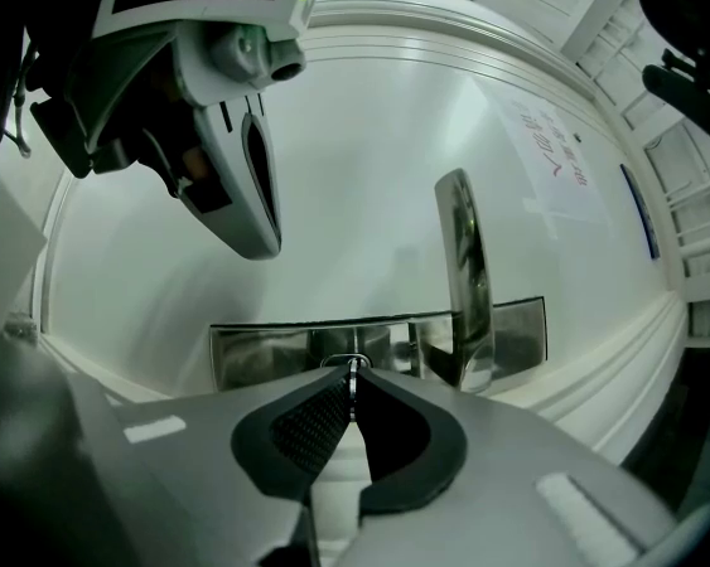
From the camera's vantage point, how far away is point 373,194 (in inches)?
6.69

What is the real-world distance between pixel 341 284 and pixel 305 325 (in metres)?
0.046

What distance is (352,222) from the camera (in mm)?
167

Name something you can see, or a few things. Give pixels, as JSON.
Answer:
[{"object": "small metal key", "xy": [353, 366]}]

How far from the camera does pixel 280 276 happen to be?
6.43 inches

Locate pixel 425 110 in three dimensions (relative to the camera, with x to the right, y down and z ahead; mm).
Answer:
(90, -224, 183)

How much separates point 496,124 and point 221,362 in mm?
440

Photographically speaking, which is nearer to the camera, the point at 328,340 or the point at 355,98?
the point at 328,340

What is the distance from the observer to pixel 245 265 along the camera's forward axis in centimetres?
16.5

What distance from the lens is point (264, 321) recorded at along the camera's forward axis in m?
0.158

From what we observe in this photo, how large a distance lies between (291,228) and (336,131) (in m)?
0.128

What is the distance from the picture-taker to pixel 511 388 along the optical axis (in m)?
0.133

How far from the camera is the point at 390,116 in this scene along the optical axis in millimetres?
182

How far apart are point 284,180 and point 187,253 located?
0.130m

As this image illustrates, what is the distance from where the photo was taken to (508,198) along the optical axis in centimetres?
16.6

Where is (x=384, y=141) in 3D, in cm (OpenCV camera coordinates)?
(3.1, -15.6, 17.7)
